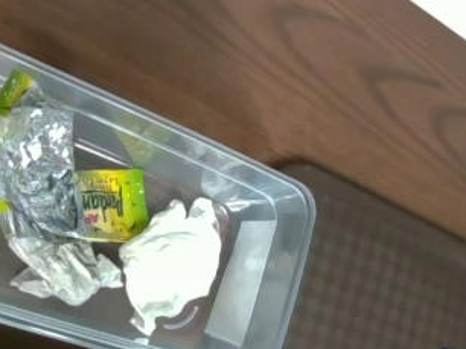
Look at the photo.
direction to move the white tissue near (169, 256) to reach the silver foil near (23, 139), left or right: left
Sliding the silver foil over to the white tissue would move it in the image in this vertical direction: down.
